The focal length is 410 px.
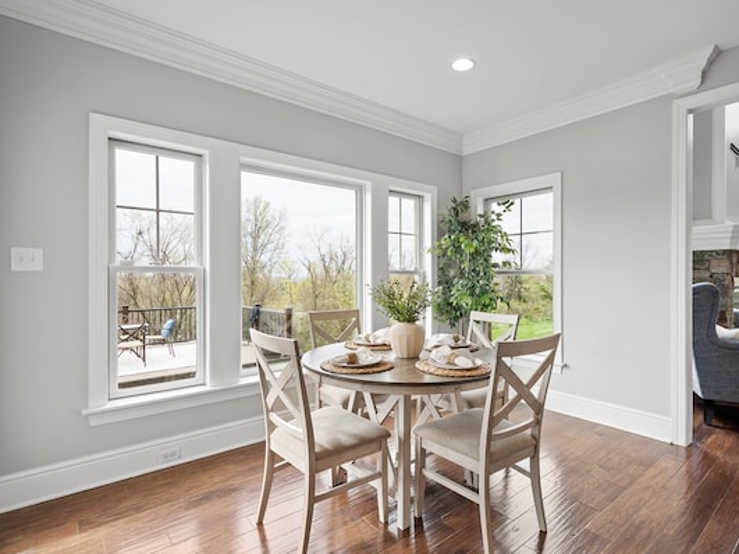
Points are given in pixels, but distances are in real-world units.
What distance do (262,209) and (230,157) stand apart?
0.47m

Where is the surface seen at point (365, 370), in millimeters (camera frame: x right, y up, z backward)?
(-15, -443, -1937)

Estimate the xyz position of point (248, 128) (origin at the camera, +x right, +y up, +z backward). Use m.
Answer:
(-0.88, 1.08, -3.10)

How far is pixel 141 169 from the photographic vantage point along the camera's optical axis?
9.10ft

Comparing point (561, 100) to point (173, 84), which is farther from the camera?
point (561, 100)

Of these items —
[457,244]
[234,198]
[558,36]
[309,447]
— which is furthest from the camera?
[457,244]

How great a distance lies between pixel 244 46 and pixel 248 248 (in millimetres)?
1373

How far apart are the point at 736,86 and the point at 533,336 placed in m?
2.45

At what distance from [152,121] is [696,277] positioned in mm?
5307

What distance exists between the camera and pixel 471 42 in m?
2.65

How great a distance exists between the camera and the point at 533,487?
189cm

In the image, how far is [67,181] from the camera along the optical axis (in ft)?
8.00

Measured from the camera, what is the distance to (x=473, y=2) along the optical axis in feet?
7.44

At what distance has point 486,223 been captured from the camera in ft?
13.2

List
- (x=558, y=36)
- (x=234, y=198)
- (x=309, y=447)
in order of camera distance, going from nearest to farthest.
(x=309, y=447)
(x=558, y=36)
(x=234, y=198)

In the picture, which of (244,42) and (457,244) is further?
(457,244)

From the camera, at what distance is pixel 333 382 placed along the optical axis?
190 centimetres

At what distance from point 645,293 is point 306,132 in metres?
2.95

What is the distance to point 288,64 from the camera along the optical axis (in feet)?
9.90

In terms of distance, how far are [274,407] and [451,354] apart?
192 centimetres

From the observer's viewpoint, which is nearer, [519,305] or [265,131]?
[265,131]

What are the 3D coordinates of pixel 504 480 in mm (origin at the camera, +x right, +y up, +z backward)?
(816, -1228, -2413)

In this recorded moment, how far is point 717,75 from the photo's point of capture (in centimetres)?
268
